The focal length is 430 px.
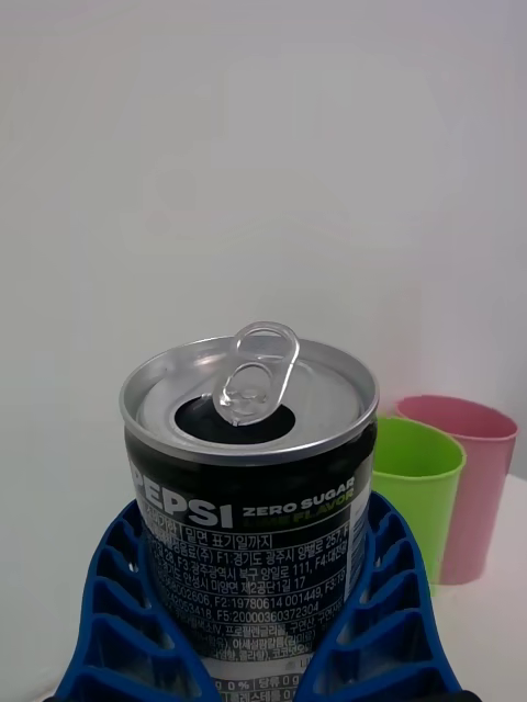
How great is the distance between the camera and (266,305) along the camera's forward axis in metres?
0.481

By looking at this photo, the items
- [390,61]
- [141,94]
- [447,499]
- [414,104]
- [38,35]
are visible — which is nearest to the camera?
[38,35]

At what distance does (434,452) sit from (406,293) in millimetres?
231

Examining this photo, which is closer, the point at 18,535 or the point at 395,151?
the point at 18,535

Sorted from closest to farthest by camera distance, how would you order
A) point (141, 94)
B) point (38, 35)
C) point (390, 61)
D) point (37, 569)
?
point (38, 35), point (141, 94), point (37, 569), point (390, 61)

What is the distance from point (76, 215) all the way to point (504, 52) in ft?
2.258

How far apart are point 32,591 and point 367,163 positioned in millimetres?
582

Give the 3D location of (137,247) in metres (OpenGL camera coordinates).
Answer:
(-0.110, 0.094, -0.382)

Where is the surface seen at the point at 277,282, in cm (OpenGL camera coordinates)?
(1.7, 7.9, -48.2)

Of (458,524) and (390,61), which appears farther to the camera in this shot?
(458,524)

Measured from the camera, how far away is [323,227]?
19.93 inches

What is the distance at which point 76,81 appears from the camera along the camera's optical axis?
1.073 ft

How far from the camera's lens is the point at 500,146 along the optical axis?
69.0 cm

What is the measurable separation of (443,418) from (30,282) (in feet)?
1.970

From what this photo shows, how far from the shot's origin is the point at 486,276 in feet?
2.485

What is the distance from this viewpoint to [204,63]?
383mm

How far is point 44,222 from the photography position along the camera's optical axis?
33.5 centimetres

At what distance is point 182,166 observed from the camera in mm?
391

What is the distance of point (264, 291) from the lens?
1.556 feet

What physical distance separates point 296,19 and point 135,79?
0.635 ft

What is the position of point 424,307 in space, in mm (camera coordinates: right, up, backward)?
(250, 70, -663)

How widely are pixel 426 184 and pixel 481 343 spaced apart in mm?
347

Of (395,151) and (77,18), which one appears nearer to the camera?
(77,18)
